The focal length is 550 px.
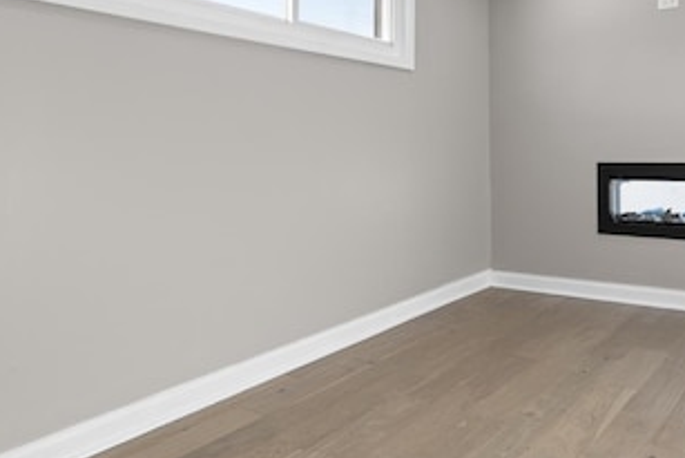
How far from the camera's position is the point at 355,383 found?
2.80 metres

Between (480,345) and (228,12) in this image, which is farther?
(480,345)

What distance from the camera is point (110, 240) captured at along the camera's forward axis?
241 centimetres

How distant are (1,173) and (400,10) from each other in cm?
234

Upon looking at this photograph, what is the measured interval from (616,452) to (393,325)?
177 cm

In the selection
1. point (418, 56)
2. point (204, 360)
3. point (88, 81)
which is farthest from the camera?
point (418, 56)

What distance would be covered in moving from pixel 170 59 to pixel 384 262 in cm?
172

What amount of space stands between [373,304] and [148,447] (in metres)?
1.42

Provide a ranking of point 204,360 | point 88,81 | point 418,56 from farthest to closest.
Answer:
1. point 418,56
2. point 204,360
3. point 88,81

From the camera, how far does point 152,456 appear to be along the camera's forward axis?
237 centimetres

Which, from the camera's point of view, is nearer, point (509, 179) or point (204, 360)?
point (204, 360)

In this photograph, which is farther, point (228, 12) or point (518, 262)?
point (518, 262)

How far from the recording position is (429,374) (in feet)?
9.25

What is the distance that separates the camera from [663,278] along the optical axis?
3.45 metres

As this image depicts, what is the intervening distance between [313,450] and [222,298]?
85 centimetres

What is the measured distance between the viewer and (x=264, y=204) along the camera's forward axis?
9.47ft

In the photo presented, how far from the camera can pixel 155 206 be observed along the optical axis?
8.26 feet

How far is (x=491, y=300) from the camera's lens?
13.1ft

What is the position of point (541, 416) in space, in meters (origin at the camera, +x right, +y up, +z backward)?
(0.84, -0.77, -2.28)

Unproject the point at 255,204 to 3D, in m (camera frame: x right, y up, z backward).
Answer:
(-0.38, 0.14, -2.85)

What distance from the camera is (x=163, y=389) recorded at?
2626 millimetres

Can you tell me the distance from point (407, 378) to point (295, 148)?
129 cm

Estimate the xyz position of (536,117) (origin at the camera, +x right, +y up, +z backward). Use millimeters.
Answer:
(1512, 864, -3992)
